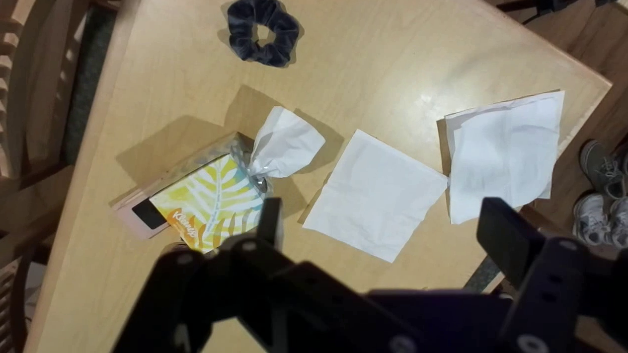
Distance of the paper towel at (374, 196) from the lens (cm)? Tell me briefly.
Somewhere near 65.5 cm.
Distance of the larger rumpled sheet at (507, 157) from the lens (cm)? Tell me briefly.
Roughly 64.0 cm.
Would you say pixel (588, 16) lies more than 300 cm from where the camera is? Write 1 for yes and 0 for no.
0
In this picture, how far from the camera is pixel (412, 56) (cm)? Tell me briefly.
About 56.8 cm from the camera.
